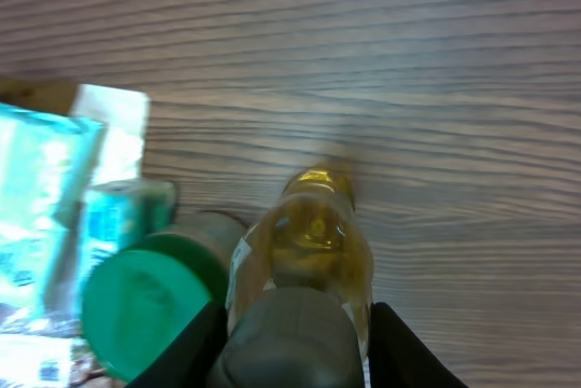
Which is horizontally closer to the right edge of the image, the green packet at (32, 149) or the green lid?
[A] the green lid
[B] the green packet
A
If this photo were printed and then turned round through a half circle, which side would the green lid be on, left or right?
[A] left
[B] right
B
Would you be wrong to say the green packet at (32, 149) is in neither the centre nor the left of the picture?
[A] yes
[B] no
A
